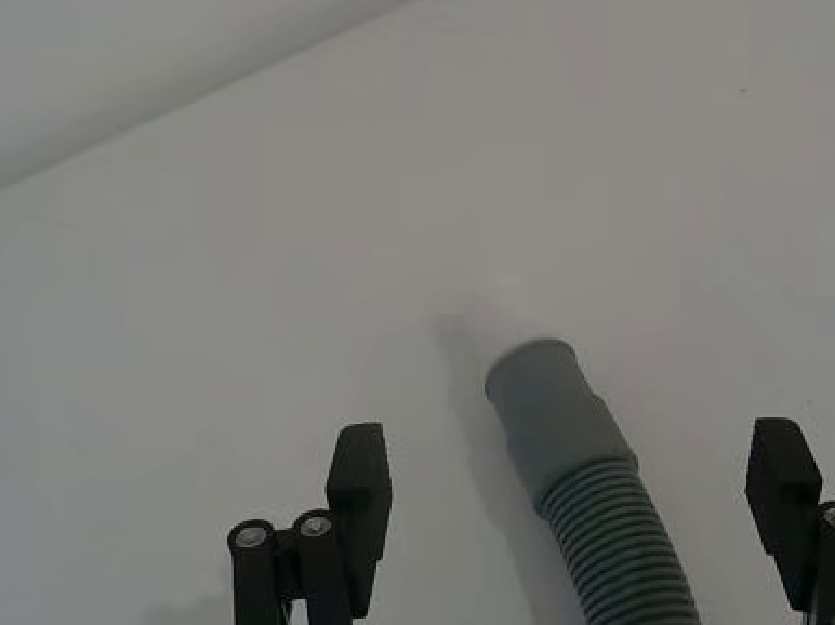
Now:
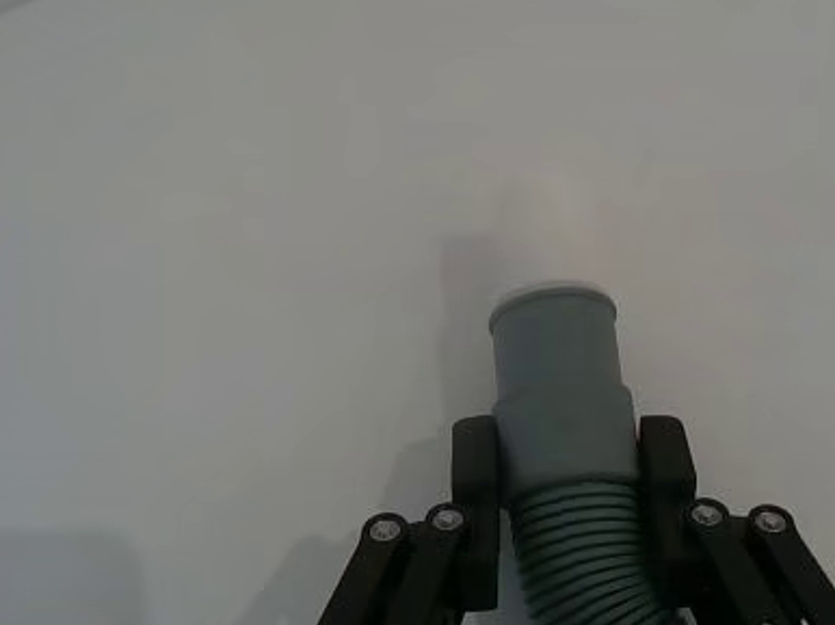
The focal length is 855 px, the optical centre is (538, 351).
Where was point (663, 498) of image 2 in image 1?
moved
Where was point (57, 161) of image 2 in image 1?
[119, 281]
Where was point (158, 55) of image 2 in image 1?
[200, 192]
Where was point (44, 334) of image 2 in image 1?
[110, 420]
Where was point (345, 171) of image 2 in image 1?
[350, 282]
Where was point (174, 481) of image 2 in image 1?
[214, 533]
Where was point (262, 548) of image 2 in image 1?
hidden
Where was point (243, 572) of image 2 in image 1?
hidden
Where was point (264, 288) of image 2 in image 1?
[286, 377]
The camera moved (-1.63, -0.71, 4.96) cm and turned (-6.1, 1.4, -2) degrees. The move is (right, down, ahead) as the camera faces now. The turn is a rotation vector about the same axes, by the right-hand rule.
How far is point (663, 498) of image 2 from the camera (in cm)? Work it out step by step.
In image 1: it moved, so can't triangulate
Depth ≈ 15.2 cm
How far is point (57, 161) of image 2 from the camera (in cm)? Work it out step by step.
In image 1: (119, 281)
Lens distortion: small
With the camera's turn undone = (119, 281) rotated by (6.1, -1.4, 2) degrees = (90, 171)
Disparity in x = 90 - 57 = 33 px
Pixels from centre = 90 - 538 = -448 px
Depth = (focal length × move right - pixels from centre × move ahead) / disparity = (855 × (-1.63) - (-448) × 4.96) / 33 = (-1393.65 - (-2222.08)) / 33 = 828.43 / 33 = 25.1 cm
